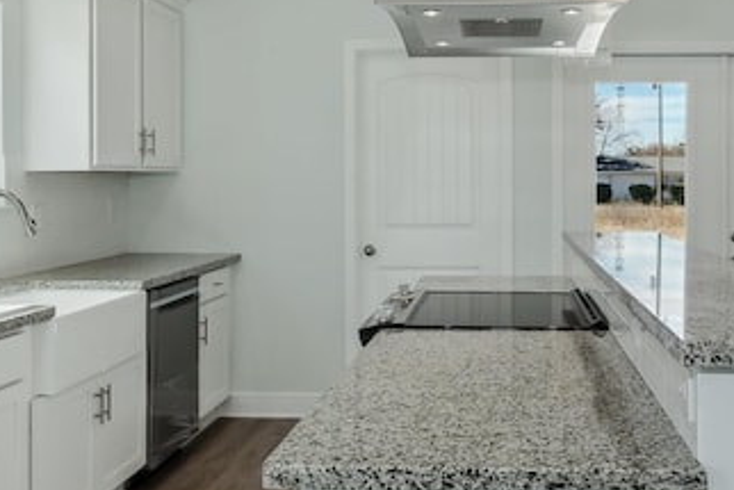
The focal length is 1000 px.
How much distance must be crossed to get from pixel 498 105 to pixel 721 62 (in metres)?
1.21

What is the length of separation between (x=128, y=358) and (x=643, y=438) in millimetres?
2649

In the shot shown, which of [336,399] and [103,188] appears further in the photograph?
[103,188]

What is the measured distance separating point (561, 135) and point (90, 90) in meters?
2.56

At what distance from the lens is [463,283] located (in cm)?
381

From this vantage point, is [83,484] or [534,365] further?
[83,484]

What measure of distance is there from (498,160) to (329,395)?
12.0 feet

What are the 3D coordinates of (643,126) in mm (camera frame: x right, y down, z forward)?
(1488, -648, 5519)

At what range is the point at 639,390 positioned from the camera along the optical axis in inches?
79.6

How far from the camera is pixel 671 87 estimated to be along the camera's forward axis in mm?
5507

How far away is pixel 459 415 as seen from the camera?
6.05ft

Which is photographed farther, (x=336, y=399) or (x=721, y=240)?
(x=721, y=240)

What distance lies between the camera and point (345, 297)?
18.1 feet

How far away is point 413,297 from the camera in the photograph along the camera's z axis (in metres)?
3.35

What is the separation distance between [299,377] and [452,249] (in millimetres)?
1099

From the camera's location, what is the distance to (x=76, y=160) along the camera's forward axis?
4.23 m

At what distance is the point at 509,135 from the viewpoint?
17.9 feet

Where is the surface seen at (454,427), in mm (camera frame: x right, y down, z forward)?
(148, 311, 1770)

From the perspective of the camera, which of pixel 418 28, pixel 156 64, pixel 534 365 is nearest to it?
pixel 534 365

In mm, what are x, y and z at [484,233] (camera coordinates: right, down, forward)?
(632, -68, 5529)

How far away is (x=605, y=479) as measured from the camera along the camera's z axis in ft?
5.07

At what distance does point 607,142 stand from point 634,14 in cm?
70

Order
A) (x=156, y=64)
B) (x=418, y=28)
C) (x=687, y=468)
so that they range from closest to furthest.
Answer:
(x=687, y=468), (x=418, y=28), (x=156, y=64)
